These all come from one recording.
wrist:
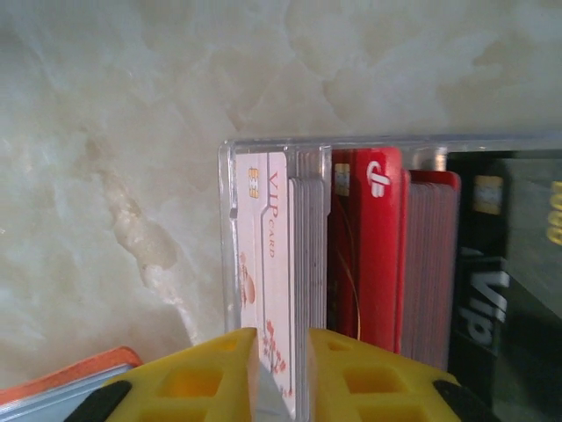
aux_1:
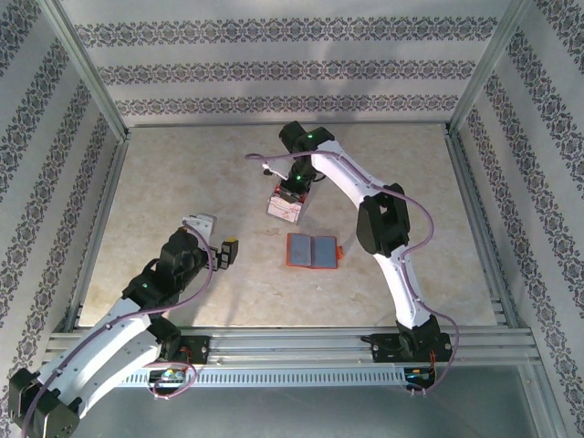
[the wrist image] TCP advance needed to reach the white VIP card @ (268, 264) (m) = 0.038
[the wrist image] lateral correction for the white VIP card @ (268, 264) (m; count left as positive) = 0.005
